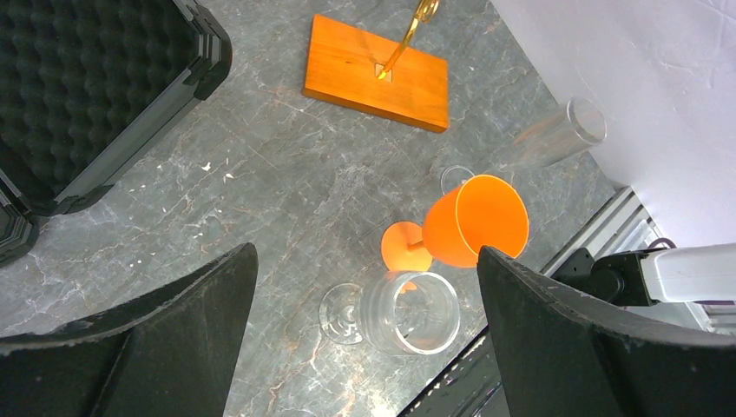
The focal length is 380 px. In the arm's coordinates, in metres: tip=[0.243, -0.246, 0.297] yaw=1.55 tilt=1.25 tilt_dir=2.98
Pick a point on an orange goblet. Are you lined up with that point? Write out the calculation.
Orange goblet: at (476, 219)
Where the gripper would land, going straight down: (270, 310)
Gap right in the image ≈ 0.187 m
Gap up in the image ≈ 0.088 m
Image right, in the arm's axes = (cos(yaw), sin(yaw)) = (cos(1.55), sin(1.55)) = (0.021, 1.000)
Image up, in the arm's axes = (-sin(yaw), cos(yaw)) = (-1.000, 0.021)
Move = gap right · image right + gap up · image up = 0.187 · (0.021, 1.000) + 0.088 · (-1.000, 0.021) = (-0.084, 0.189) m
Goal = tip + move = (0.243, -0.246) + (-0.084, 0.189) = (0.159, -0.057) m
Distance to move = √((-0.084)² + 0.189²) = 0.207 m
Lined up (within 0.02 m)? 0.207 ≥ 0.02, so no
